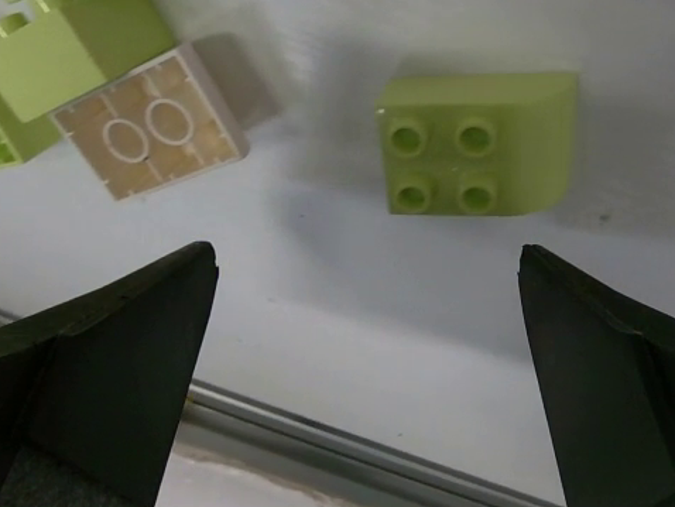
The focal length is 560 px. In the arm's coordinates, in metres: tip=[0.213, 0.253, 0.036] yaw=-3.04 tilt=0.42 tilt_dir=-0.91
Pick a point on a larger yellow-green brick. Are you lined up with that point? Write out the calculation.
Larger yellow-green brick: pixel (479, 143)
Where the gripper would land: (386, 208)
Offset right in the picture ≈ 0.028 m
Offset up in the picture ≈ 0.033 m
Picture right, in the arm's axes = (cos(yaw), sin(yaw)) = (cos(-3.04), sin(-3.04)) = (-0.995, -0.101)
Picture up, in the arm's axes = (-sin(yaw), cos(yaw)) = (0.101, -0.995)
Move = offset right × picture right + offset up × picture up = 0.028 × (-0.995, -0.101) + 0.033 × (0.101, -0.995) = (-0.025, -0.036) m
Target = tip + move = (0.213, 0.253) + (-0.025, -0.036) = (0.188, 0.217) m
Distance to move = √((-0.025)² + (-0.036)²) = 0.044 m
Lined up (within 0.02 m)? 0.044 ≥ 0.02, so no
